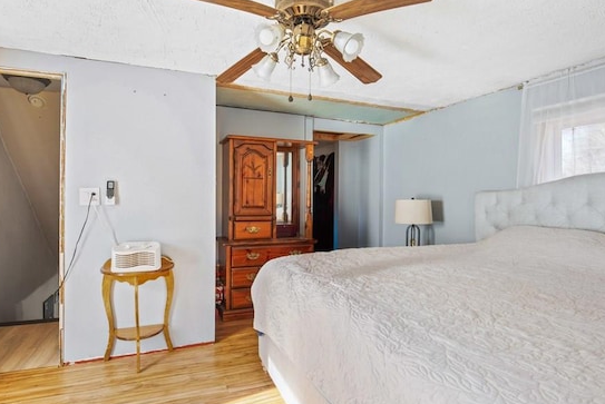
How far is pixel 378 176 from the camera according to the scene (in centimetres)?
432

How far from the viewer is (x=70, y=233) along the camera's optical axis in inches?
87.6

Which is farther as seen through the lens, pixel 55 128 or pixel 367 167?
pixel 367 167

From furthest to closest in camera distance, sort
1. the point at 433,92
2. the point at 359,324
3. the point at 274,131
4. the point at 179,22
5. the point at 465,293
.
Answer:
the point at 274,131 > the point at 433,92 > the point at 179,22 > the point at 465,293 > the point at 359,324

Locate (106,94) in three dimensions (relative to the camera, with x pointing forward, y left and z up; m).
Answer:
(2.27, 1.37, 0.75)

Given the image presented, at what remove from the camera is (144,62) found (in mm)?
2301

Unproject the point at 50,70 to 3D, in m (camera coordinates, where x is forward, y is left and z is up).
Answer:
(2.13, 1.66, 0.87)

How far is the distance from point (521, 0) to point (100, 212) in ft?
8.88

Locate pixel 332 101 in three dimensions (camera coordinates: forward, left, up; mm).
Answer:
(3254, -286, 974)

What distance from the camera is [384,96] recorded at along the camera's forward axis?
3.12 meters

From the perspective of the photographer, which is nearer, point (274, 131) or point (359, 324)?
point (359, 324)

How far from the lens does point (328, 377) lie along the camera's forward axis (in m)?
1.23

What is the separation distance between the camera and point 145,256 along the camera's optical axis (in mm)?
2174

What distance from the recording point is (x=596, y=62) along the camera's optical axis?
2.27 m

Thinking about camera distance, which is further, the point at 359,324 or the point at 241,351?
the point at 241,351

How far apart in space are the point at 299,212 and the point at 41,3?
2.80 metres

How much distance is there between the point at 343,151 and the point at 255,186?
2.03m

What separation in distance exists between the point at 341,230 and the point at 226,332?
2563 millimetres

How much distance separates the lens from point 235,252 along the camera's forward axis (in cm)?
317

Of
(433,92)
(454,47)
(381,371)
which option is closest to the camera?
(381,371)

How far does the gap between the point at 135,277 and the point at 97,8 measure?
1.54 metres

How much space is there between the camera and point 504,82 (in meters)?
2.71

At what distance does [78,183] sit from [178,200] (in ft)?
2.18
